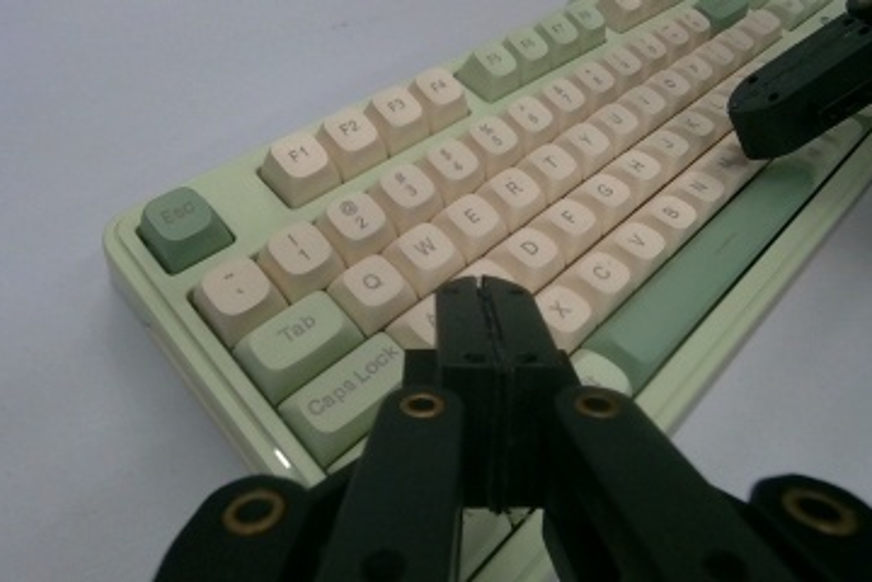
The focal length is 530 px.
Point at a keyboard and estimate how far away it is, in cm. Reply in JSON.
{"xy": [543, 168], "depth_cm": 17.0}
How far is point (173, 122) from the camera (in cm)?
21.6
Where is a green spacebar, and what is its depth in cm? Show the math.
Position in the image: (643, 333)
Edge pixels: (685, 245), (728, 288)
Size in pixels = √((728 - 685)² + (288 - 245)²) = 61 px
Actual size ≈ 1.7 cm
Distance from the camera = focal length × actual size / size in pixels = 530 × 1.7 / 61 = 14.8 cm
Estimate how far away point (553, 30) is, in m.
0.208
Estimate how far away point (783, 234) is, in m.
0.174
